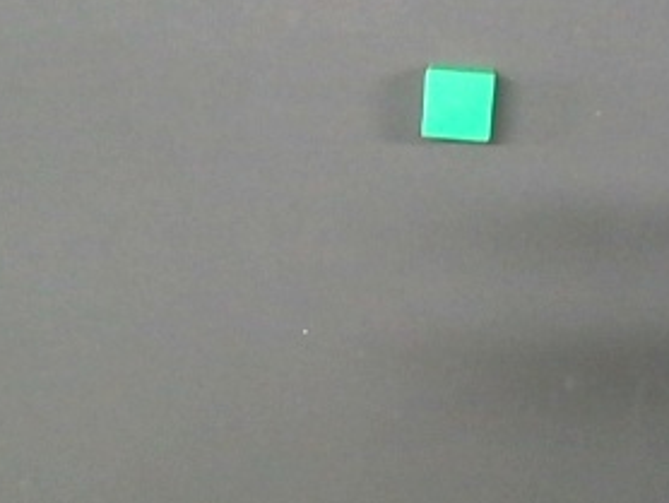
What's the depth to the spot at (448, 107)?
(A) 91 cm
(B) 26 cm
(C) 49 cm
(D) 14 cm
=> C
Tell me the distance from the viewpoint to the spot at (87, 25).
(A) 75 cm
(B) 53 cm
=> B
Determine the distance from the spot at (506, 345) to the spot at (172, 102).
(A) 11 cm
(B) 23 cm
(C) 48 cm
=> B
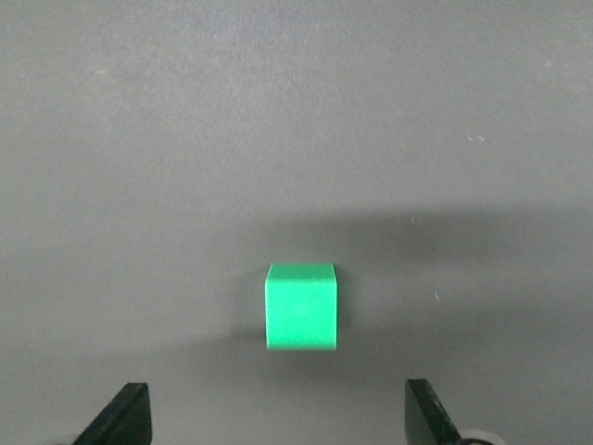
What's the depth to the spot at (279, 258)?
(A) 24 cm
(B) 13 cm
(C) 7 cm
(D) 44 cm
=> A
Tell me the distance from the viewpoint to the spot at (143, 75).
(A) 11 cm
(B) 23 cm
(C) 50 cm
=> B
Determine the distance from the spot at (381, 390) to the spot at (405, 217).
(A) 18 cm
(B) 54 cm
(C) 31 cm
(D) 10 cm
=> D
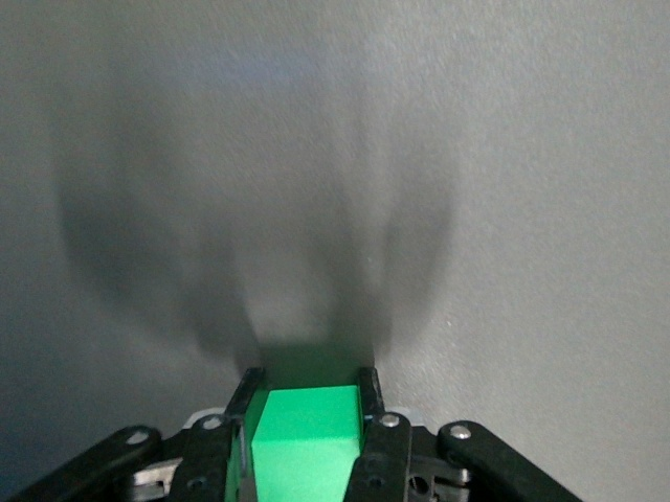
What's the depth to the spot at (500, 451)?
(A) 6 cm
(B) 16 cm
(C) 10 cm
=> C
Tell me the distance from the viewpoint to the spot at (634, 109).
(A) 6 cm
(B) 13 cm
(C) 3 cm
(D) 29 cm
=> B
Determine the distance from the spot at (500, 451) to the spot at (492, 341).
(A) 6 cm
(B) 2 cm
(C) 3 cm
=> A
